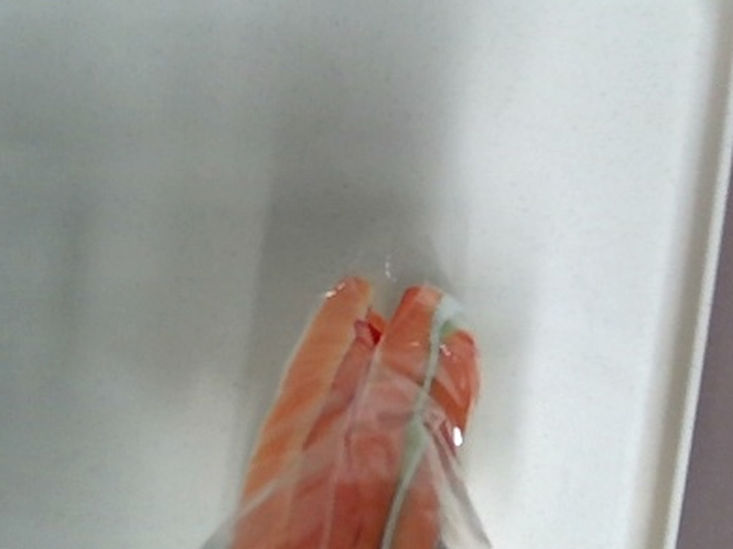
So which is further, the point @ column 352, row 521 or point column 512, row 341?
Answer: Point column 512, row 341.
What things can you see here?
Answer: Orange-red pieces, clear plastic, a pale surface
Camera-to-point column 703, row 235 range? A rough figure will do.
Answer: About 20 centimeters.
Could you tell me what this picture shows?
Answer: Long orange-red pieces covered in clear plastic are seen in front of a plain pale surface with a raised edge on the right.
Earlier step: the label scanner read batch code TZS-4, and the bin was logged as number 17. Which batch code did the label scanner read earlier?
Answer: The scanner read batch code TZS-4.
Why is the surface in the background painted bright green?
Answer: The surface isn't green; it is a whitish grey.
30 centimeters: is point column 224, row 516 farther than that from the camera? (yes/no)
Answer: No.
